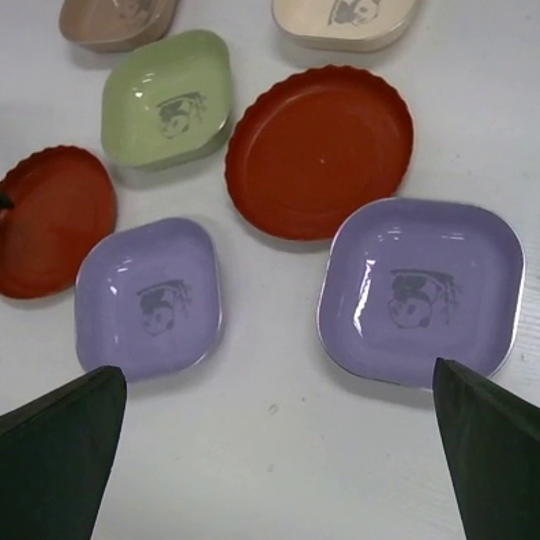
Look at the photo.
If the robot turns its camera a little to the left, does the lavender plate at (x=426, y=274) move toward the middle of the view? no
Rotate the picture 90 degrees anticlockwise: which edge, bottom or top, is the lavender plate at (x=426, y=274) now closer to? top
